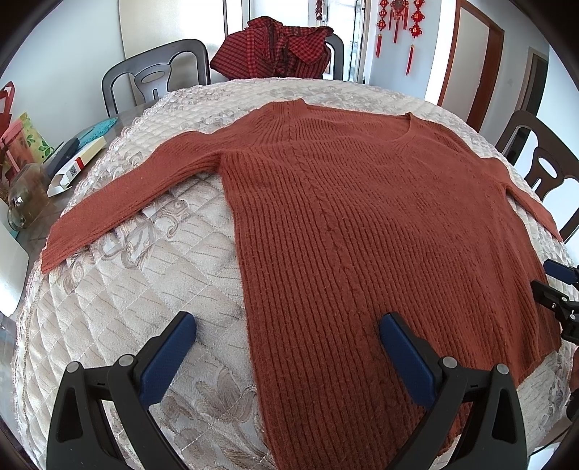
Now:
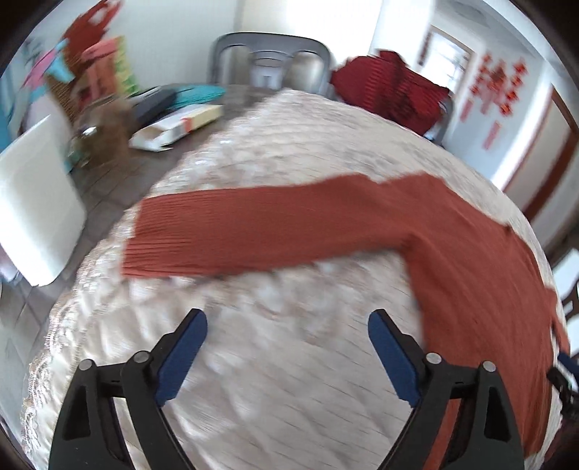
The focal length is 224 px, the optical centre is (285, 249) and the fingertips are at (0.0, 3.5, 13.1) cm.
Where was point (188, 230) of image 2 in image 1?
[69, 229]
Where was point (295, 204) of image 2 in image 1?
[130, 181]
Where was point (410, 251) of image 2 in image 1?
[219, 168]
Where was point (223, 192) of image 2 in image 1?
[90, 198]
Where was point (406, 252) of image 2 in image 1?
[218, 169]
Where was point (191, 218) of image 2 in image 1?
[71, 222]
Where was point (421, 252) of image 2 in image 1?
[230, 164]
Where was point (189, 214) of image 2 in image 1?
[71, 221]
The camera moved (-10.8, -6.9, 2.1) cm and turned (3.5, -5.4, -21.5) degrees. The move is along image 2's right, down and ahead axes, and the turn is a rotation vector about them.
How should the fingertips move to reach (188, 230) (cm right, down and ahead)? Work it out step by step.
Match in image 1: (69, 229)
Lens distortion: too large to triangulate
Depth by eye ≈ 13.7 cm
Right of the camera ≈ -6.4 cm
Down from the camera ≈ -1.2 cm
Offset = (right, down, depth) − fingertips = (-6.4, -1.2, 13.7) − (0.0, 3.5, 13.1) = (-6.4, -4.7, 0.6) cm
Between the fingers? no
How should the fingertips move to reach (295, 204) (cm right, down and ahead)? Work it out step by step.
Match in image 1: (130, 181)
Lens distortion: too large to triangulate
Depth by eye ≈ 16.9 cm
Right of the camera = (x − centre x) × depth ÷ focal length = (295 − 285) × 16.9 ÷ 224 = 0.8 cm
Down from the camera = (y − centre y) × depth ÷ focal length = (204 − 249) × 16.9 ÷ 224 = -3.4 cm
Offset = (right, down, depth) − fingertips = (0.8, -3.4, 16.9) − (0.0, 3.5, 13.1) = (0.8, -6.9, 3.8) cm
Between the fingers? no
